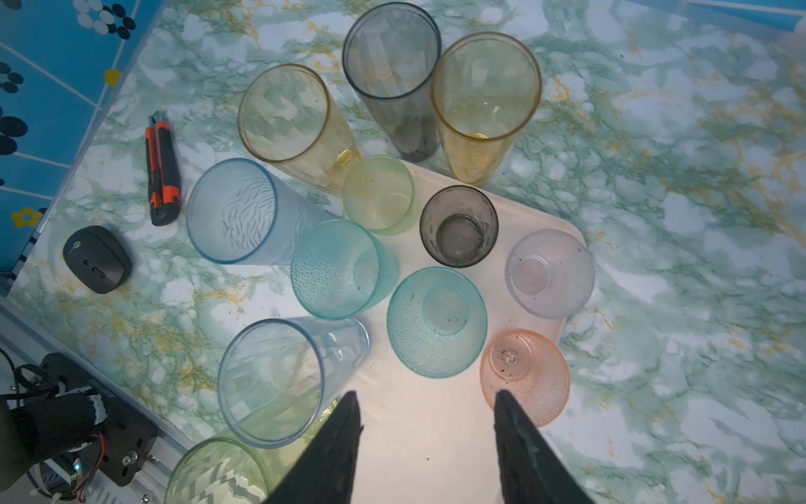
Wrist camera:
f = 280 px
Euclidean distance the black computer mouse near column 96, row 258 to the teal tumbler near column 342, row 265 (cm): 40.0
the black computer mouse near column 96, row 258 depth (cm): 37.8
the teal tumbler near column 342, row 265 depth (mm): 235
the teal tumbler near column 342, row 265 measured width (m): 0.082
